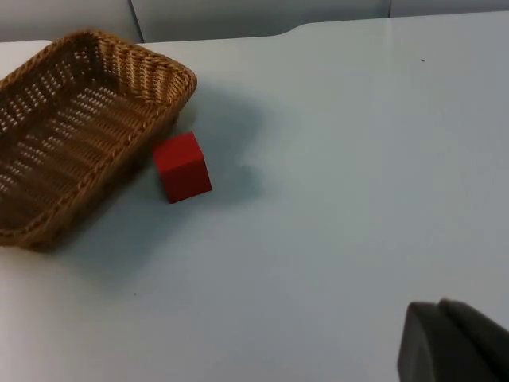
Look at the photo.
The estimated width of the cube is 4.7 cm.
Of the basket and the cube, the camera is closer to the cube.
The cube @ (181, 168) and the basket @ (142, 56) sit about 18.5 cm from each other.
